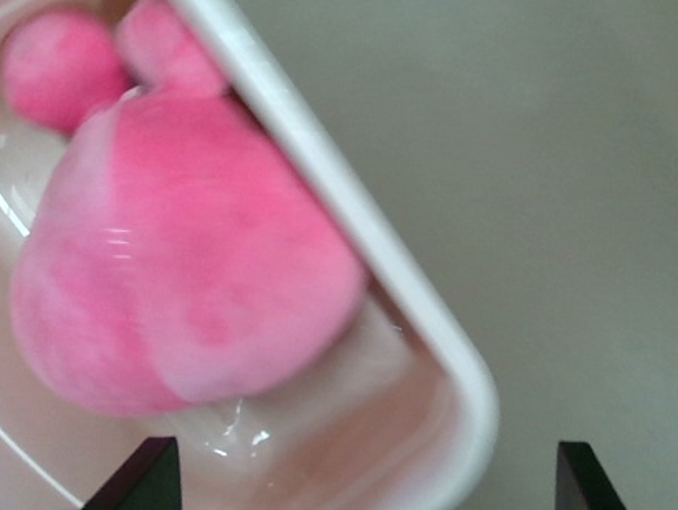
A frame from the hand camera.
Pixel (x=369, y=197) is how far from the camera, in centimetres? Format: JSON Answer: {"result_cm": 42.8}
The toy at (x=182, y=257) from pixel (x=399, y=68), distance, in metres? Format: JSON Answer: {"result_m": 0.198}
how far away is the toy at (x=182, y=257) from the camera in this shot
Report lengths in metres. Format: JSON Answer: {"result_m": 0.297}
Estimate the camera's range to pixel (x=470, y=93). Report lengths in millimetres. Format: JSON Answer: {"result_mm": 411}
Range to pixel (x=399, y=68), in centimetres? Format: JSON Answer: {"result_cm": 40.9}
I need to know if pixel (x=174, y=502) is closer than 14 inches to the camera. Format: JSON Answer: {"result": true}
